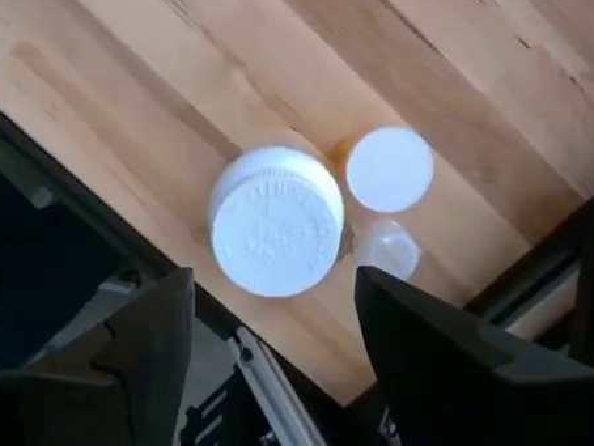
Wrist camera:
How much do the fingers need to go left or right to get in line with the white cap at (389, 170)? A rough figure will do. 7 centimeters right.
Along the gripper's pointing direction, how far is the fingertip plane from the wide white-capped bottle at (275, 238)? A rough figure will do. 6 centimeters.
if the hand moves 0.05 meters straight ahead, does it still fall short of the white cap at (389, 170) Yes.
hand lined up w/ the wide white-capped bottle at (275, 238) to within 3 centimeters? Yes.
